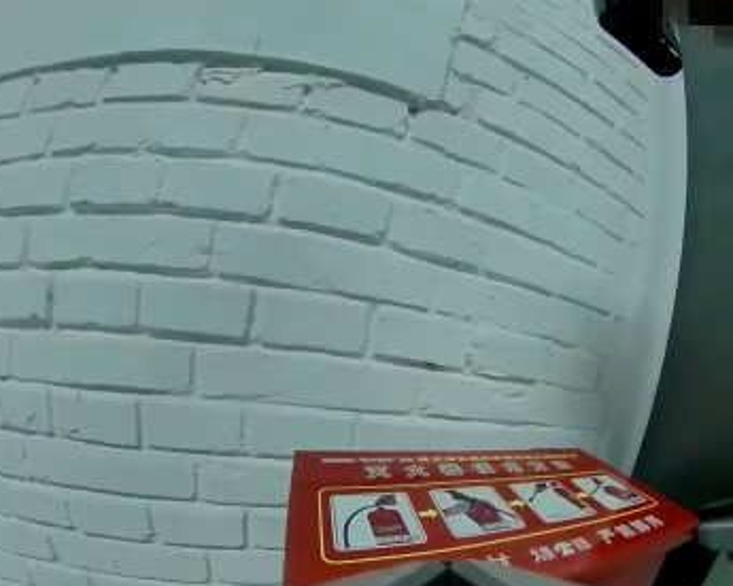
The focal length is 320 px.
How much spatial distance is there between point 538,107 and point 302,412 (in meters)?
0.502

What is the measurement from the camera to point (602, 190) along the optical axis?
1.364 ft

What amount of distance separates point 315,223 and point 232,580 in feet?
1.470

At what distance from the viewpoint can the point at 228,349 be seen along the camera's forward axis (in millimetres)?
330

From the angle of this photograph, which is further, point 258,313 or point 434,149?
point 434,149

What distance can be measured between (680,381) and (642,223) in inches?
10.52

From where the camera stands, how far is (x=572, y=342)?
1.287 feet

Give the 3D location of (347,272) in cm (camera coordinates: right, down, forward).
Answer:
(-2.0, -2.2, 35.3)

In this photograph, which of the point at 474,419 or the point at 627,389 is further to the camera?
the point at 627,389

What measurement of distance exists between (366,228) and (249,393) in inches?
8.46

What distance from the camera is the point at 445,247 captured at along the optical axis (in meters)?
0.372

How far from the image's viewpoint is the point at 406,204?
0.368 m

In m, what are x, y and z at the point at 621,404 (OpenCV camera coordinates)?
(0.410, 0.158, 0.393)

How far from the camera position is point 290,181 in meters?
0.351

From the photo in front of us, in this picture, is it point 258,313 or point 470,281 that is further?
point 470,281

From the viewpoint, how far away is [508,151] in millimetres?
393

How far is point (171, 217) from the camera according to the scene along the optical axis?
1.084 feet

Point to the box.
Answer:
(481, 510)
